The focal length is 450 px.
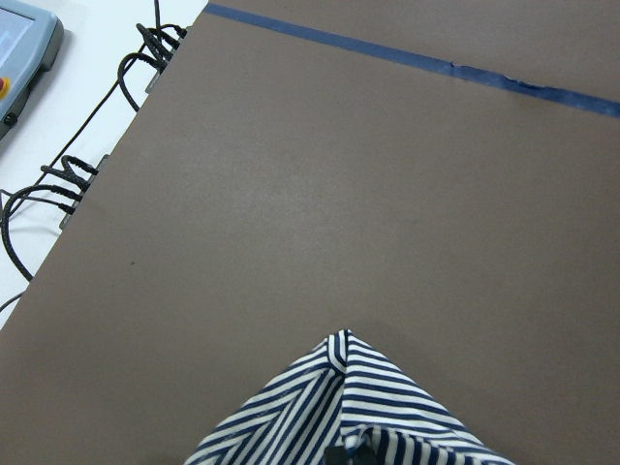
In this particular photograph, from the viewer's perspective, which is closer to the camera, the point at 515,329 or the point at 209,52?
the point at 515,329

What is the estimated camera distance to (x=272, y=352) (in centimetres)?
27.1

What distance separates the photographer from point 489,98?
11.16 inches

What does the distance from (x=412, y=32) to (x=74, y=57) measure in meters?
0.475

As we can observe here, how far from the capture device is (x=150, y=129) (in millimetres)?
365

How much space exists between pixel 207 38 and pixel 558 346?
34.4cm

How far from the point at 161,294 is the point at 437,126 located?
0.216m

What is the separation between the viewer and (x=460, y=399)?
23.2cm

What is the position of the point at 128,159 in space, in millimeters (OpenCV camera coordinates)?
(-148, -58, 362)

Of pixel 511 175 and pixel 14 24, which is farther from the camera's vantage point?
pixel 14 24

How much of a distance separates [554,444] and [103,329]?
28.3 centimetres

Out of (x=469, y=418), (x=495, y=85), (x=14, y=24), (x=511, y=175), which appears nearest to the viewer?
(x=469, y=418)

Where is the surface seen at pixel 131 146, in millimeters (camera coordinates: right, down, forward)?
(-147, -69, 365)

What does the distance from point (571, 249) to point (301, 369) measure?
6.30 inches

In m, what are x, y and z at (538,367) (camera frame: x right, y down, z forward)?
(0.115, 0.069, 0.226)

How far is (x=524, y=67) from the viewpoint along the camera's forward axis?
283 mm

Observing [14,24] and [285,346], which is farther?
[14,24]

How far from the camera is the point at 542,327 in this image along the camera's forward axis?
0.760 feet

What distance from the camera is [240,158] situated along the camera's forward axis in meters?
0.328

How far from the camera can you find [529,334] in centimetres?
23.2

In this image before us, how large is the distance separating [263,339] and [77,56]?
50.9cm

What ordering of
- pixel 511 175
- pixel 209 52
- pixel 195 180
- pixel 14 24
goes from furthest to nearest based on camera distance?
pixel 14 24
pixel 209 52
pixel 195 180
pixel 511 175

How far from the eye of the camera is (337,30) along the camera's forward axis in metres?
0.340
